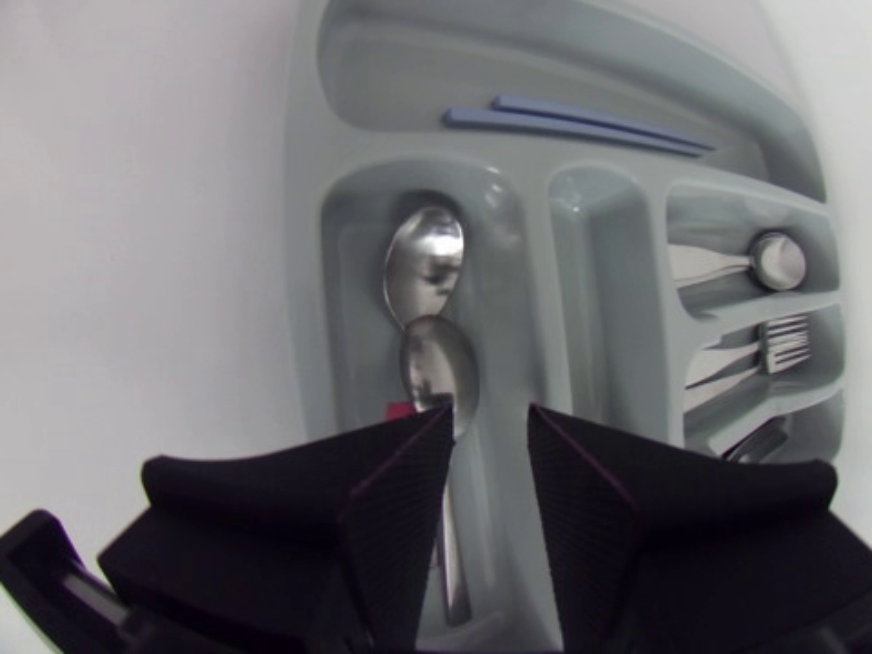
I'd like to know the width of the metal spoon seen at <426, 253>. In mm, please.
about 24 mm
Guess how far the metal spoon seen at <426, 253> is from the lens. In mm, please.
about 131 mm
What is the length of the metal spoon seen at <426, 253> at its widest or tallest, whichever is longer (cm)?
about 3.6 cm
